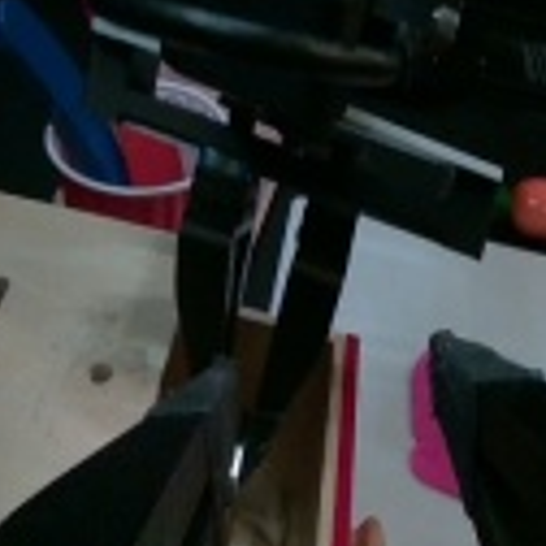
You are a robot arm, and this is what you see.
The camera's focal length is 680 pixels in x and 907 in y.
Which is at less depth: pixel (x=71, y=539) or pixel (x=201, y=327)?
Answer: pixel (x=71, y=539)
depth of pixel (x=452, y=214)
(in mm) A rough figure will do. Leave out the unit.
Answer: 221
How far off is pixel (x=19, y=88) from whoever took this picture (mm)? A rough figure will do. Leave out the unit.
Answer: 601
